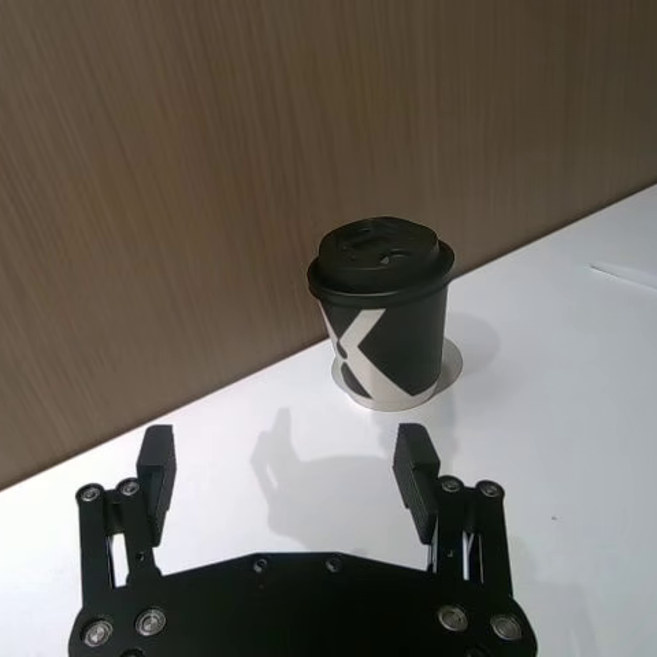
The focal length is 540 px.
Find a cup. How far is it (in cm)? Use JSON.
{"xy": [378, 274], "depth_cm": 29.6}
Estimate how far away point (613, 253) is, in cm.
47.2
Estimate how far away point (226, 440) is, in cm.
36.5
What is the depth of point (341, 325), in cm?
32.1
